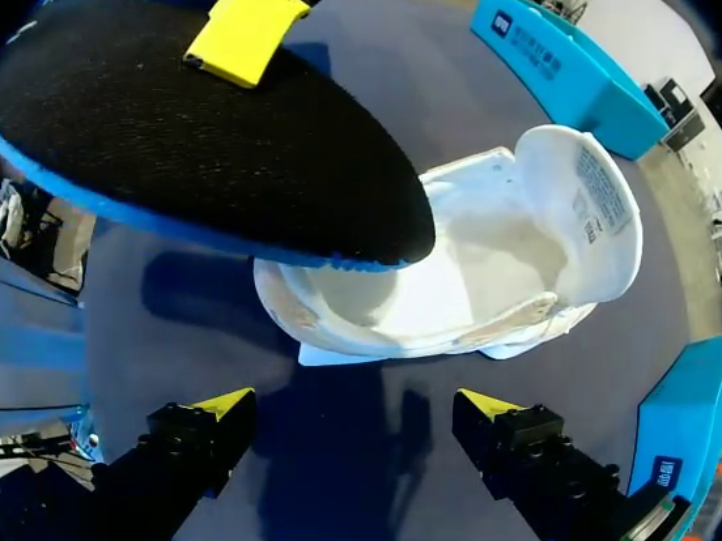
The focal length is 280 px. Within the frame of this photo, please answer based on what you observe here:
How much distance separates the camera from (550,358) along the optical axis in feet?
0.661

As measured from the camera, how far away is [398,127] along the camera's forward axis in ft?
0.863

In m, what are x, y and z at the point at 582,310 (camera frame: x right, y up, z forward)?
(0.173, -0.026, 0.161)

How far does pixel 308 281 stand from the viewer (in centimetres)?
9.2

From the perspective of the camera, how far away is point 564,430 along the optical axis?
0.181 meters

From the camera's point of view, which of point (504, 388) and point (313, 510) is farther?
point (504, 388)

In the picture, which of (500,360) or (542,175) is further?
(500,360)

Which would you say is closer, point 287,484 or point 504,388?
point 287,484

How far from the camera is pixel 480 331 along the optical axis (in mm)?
106

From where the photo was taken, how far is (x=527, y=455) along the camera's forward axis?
0.168ft

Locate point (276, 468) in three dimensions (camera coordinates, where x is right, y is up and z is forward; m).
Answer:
(-0.064, -0.148, 0.161)

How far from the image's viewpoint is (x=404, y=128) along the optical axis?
0.862 feet

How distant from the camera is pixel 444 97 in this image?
0.290m

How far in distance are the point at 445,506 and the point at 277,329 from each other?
204 millimetres

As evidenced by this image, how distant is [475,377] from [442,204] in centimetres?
13.7

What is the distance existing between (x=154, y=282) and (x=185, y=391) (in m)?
0.099

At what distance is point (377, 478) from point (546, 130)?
23.8 centimetres

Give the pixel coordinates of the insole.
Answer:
(183, 130)
